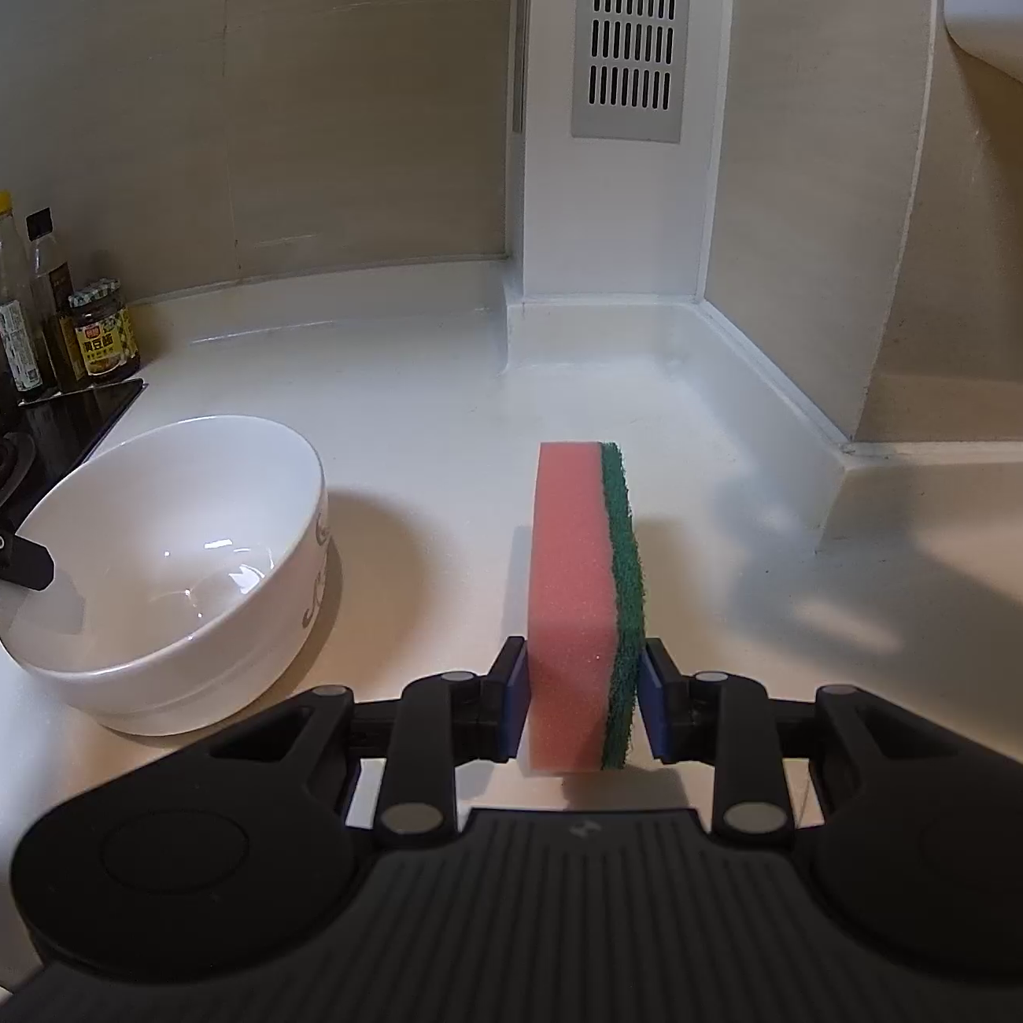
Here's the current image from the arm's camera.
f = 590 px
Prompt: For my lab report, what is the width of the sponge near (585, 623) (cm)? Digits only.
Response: 2.8

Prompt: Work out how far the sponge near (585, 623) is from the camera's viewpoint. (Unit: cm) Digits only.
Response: 13.8

